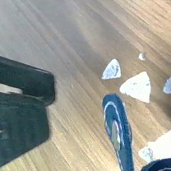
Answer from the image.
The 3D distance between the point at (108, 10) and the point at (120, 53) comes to 21 millimeters.
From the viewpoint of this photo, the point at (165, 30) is 121 millimeters away.
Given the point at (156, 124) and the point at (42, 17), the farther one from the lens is the point at (42, 17).
